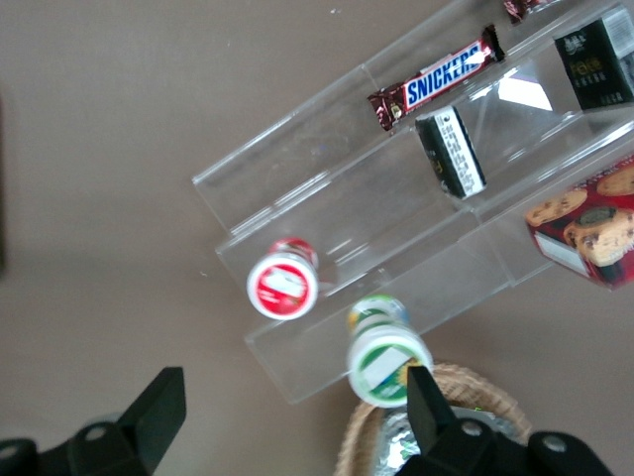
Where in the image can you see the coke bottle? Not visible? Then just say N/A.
N/A
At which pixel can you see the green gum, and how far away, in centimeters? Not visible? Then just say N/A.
[387, 362], 25.8 cm
